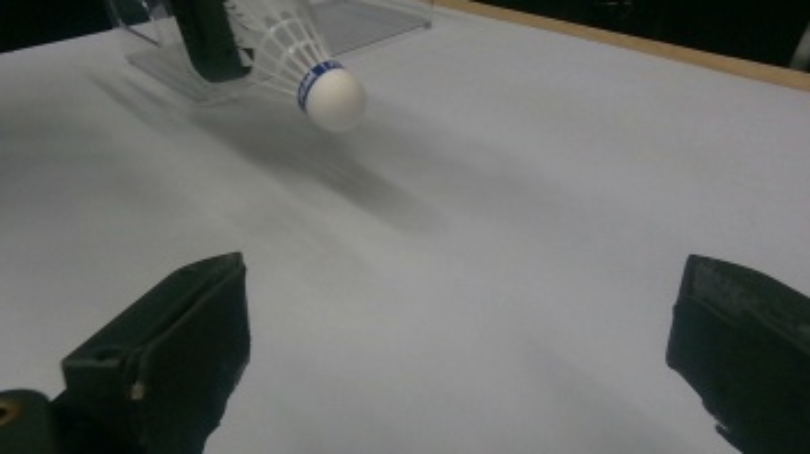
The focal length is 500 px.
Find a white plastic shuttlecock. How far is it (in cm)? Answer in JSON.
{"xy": [278, 37], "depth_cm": 20.9}
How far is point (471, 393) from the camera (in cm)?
17.7
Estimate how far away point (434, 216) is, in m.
0.256
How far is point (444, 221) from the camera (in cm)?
25.3
